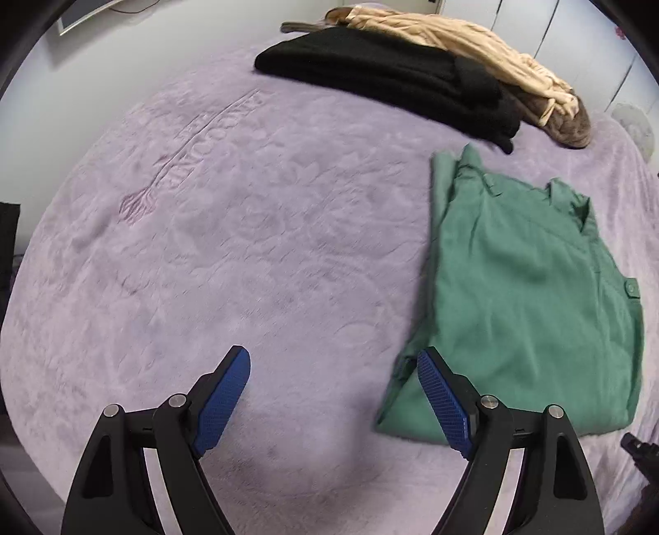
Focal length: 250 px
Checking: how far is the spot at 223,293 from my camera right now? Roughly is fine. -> 17 cm
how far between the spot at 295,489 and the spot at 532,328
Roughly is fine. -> 24 cm
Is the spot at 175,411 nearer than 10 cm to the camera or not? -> yes
